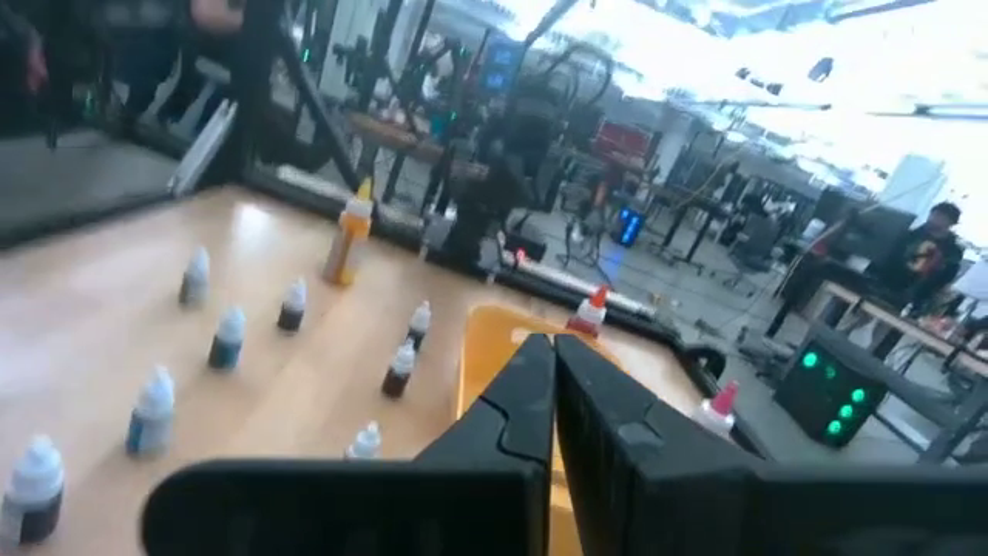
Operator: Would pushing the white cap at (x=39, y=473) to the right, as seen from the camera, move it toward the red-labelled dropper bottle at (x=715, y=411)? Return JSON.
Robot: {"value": "yes"}
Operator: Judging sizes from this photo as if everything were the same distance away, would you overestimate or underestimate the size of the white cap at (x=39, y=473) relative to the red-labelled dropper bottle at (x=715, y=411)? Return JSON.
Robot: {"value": "overestimate"}
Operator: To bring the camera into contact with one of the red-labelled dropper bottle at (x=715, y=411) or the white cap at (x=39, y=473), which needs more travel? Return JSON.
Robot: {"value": "the red-labelled dropper bottle"}
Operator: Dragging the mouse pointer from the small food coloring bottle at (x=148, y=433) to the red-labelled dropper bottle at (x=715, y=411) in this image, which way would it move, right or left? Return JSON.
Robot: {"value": "right"}
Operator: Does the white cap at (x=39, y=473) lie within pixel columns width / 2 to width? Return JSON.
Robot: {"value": "no"}
